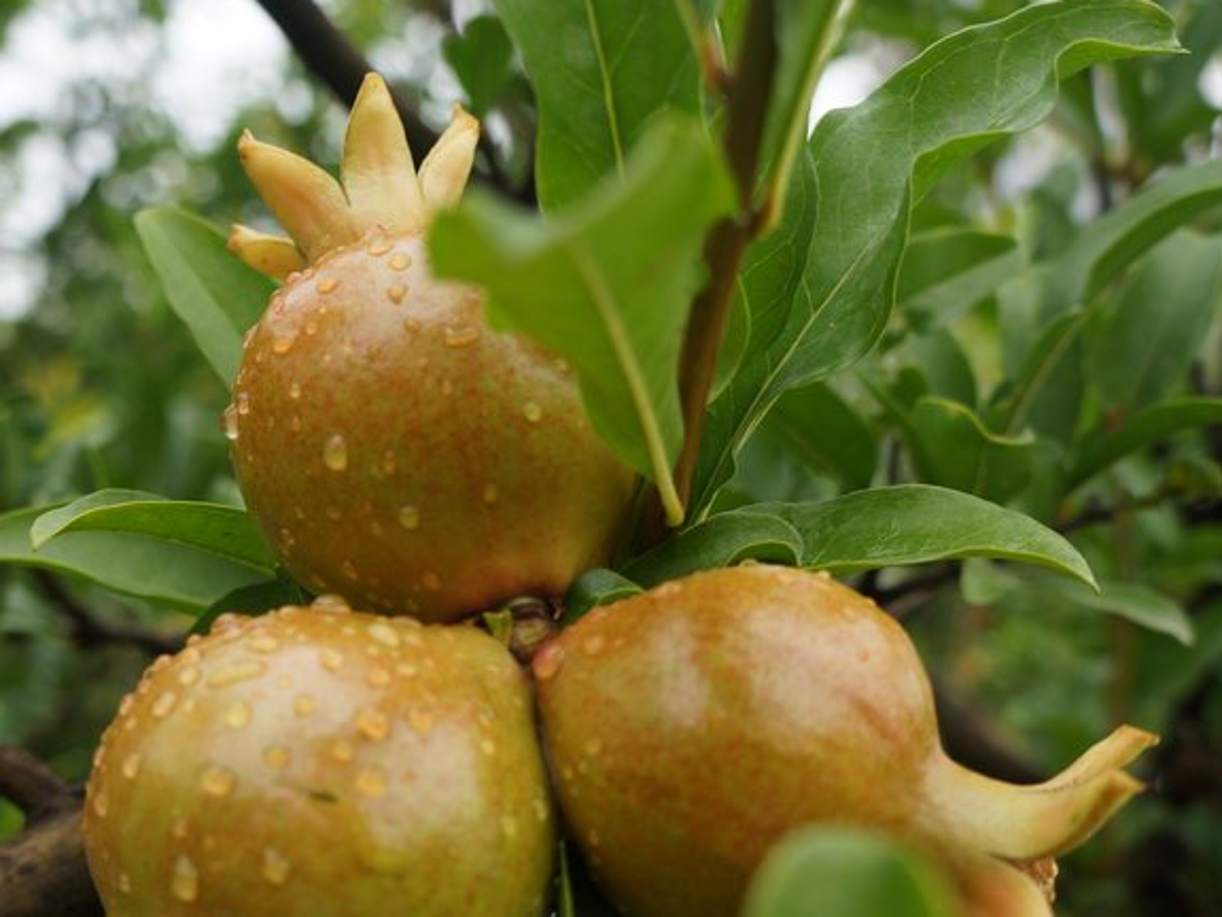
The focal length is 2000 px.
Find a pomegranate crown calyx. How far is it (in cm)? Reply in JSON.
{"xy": [357, 187], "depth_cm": 22.7}
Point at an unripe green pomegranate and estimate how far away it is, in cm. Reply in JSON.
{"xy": [266, 888], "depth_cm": 17.4}
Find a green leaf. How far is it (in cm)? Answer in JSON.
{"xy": [902, 172], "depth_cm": 21.1}
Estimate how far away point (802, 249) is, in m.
0.213
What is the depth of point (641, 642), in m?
0.188
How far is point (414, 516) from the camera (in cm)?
20.1
